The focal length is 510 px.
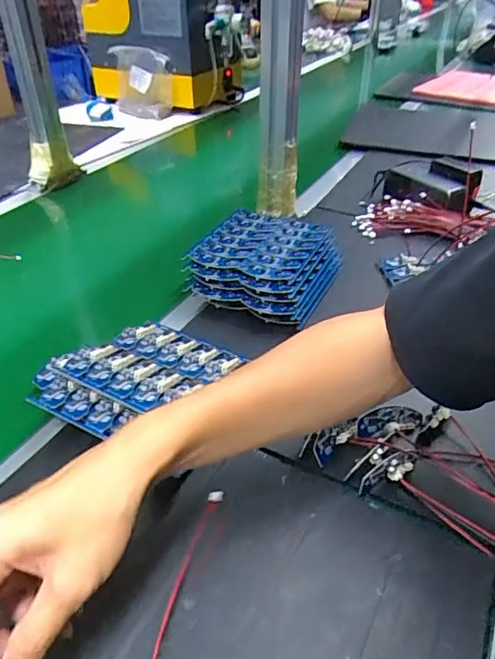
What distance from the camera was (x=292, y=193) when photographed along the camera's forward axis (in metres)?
0.71

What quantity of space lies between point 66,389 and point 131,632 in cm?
21.2

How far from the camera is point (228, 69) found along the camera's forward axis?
126.1 cm

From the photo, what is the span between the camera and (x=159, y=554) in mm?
362

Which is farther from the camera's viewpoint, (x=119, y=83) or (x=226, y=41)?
(x=119, y=83)

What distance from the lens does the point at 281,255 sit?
0.60 metres

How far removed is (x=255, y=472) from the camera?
0.42m

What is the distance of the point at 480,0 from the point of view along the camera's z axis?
6.001 feet

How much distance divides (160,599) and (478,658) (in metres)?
0.20

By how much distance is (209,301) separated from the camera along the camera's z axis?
0.59 meters

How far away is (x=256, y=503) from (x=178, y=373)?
141 mm

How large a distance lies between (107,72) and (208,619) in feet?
4.47

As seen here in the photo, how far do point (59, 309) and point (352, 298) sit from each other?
44.3cm

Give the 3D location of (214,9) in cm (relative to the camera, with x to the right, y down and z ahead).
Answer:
(-7.2, -69.8, 110.4)

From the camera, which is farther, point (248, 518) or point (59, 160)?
point (59, 160)

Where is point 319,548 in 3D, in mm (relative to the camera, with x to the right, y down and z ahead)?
(53, 160, 369)

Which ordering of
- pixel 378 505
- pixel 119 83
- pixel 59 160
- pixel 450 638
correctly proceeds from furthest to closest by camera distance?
pixel 119 83, pixel 59 160, pixel 378 505, pixel 450 638

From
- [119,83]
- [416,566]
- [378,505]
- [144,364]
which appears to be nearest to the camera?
[416,566]

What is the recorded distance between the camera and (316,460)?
421 mm

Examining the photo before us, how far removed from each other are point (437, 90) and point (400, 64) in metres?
0.65

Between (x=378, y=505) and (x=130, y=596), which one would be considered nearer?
(x=130, y=596)

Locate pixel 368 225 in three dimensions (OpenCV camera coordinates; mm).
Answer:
(183, -157, 764)

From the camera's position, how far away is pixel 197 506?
1.282 ft
